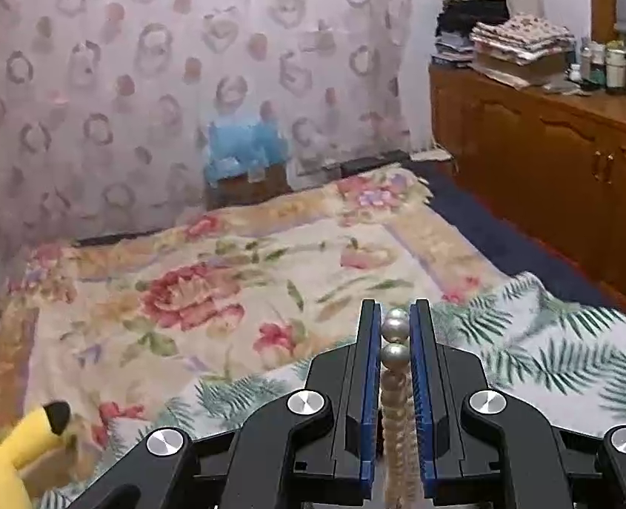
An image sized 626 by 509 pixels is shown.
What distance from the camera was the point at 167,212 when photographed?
2091 mm

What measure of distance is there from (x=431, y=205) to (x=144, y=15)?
142.4 centimetres

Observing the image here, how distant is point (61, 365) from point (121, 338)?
16.6cm

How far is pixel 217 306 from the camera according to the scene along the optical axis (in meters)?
1.08

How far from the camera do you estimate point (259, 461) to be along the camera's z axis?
69 millimetres

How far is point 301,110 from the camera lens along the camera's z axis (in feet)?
6.73

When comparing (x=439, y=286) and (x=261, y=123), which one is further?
(x=261, y=123)

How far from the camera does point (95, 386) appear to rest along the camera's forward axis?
34.31 inches

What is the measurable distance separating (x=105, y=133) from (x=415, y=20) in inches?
61.66

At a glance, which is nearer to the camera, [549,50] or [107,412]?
[107,412]

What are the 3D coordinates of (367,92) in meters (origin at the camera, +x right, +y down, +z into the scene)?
(0.249, -0.771, 2.066)

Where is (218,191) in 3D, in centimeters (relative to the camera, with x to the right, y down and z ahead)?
(-41.2, -26.3, 193.7)

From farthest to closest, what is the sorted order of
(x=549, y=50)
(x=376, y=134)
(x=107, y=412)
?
(x=376, y=134) > (x=549, y=50) > (x=107, y=412)

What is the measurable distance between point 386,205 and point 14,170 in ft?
5.53

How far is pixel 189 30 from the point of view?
68.91 inches

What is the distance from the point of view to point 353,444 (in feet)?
0.25

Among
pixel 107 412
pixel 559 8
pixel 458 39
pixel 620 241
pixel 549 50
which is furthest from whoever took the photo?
pixel 458 39

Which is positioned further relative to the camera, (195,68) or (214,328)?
(195,68)

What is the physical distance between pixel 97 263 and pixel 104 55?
971 millimetres

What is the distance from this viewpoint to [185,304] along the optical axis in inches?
43.52

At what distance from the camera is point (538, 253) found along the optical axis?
1049 mm

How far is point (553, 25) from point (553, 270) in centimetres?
122.1

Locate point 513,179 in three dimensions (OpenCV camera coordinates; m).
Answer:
(0.844, -0.309, 1.773)
